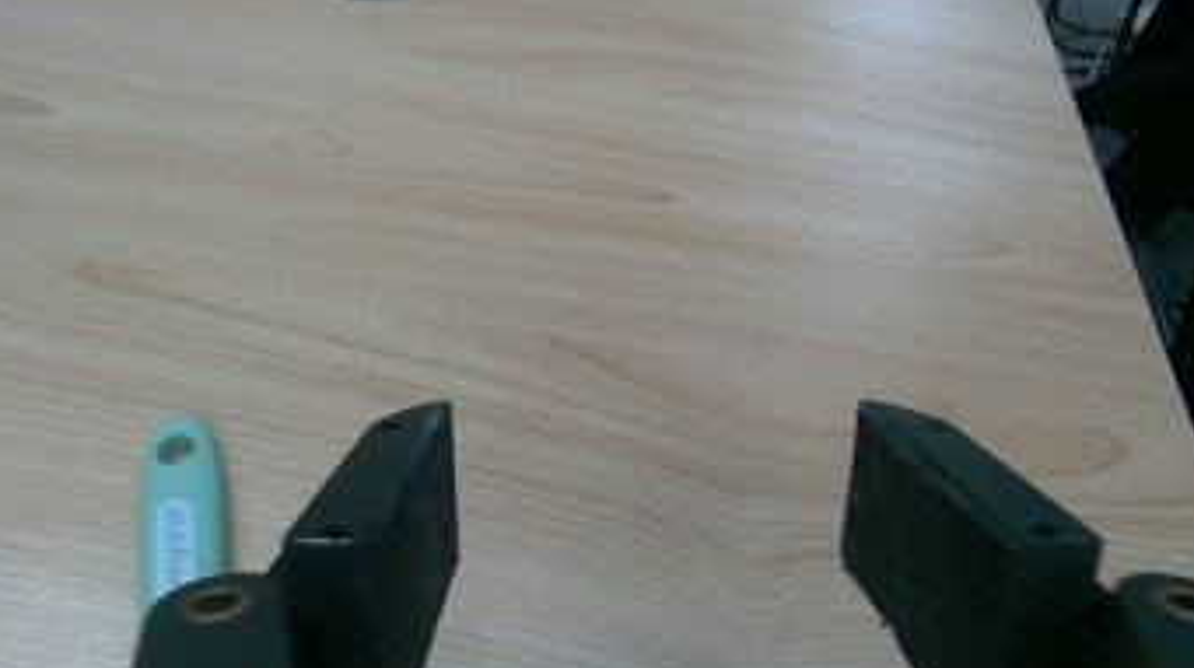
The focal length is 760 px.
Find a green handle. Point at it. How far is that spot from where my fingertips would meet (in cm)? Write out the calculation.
Where the fingertips would meet: at (650, 452), depth ~ 11.2 cm
Green handle: at (180, 515), depth ~ 14.4 cm
Ahead = object depth - fingertip depth = 14.4 - 11.2 = 3.2 cm
Right of the fingertips ~ -8.7 cm
Down from the fingertips ~ 1.4 cm
Total distance = sqrt(ahead**2 + right**2 + down**2) = sqrt(3.2**2 + (-8.7)**2 + 1.4**2) = 9.4 cm
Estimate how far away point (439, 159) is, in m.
0.215
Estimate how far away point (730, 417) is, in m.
0.177
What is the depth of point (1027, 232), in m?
0.221
